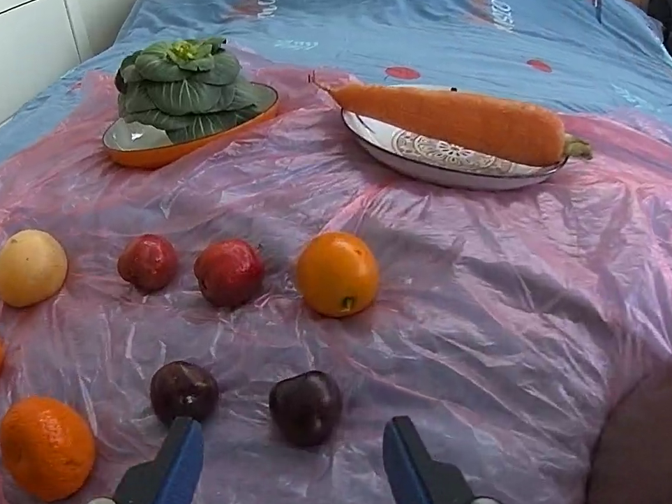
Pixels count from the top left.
(1) Which would survive longer if the image were gradually cropped from the right: the orange at <47, 442> or the red apple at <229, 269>?
Solution: the orange
(2) Counting objects from the left edge of the photo, would the orange at <47, 442> be counted before the red apple?
Solution: yes
